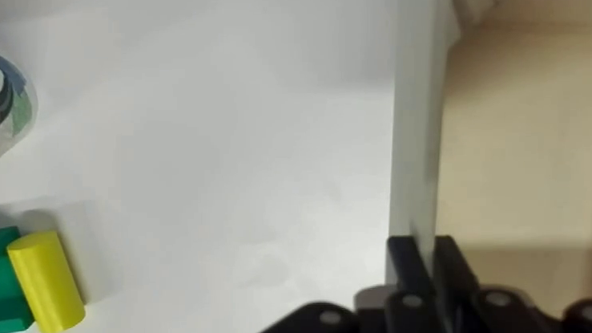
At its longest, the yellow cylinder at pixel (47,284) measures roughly 6.4cm.
